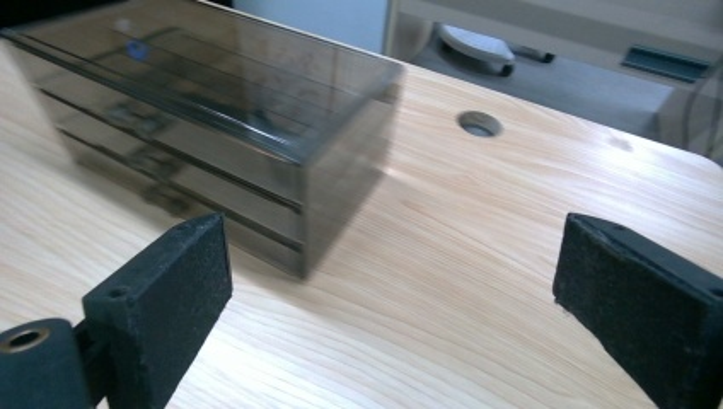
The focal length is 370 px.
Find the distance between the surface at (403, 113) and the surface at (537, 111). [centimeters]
The estimated distance from the surface at (537, 111) to the surface at (403, 113) is 16.4 cm.
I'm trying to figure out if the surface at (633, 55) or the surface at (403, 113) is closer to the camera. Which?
Comparing the surface at (633, 55) with the surface at (403, 113), the nearer to the camera is the surface at (403, 113).
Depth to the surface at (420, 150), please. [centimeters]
The distance between the camera and the surface at (420, 150) comes out to 36.3 cm.
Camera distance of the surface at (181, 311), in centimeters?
The surface at (181, 311) sits 7.3 cm from the camera.
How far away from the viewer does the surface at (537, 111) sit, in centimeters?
The camera depth at the surface at (537, 111) is 43.4 cm.
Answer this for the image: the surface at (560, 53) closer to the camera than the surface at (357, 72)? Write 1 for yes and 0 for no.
0
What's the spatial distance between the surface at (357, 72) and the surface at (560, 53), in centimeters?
A straight line from the surface at (357, 72) to the surface at (560, 53) would be 123.0 cm long.
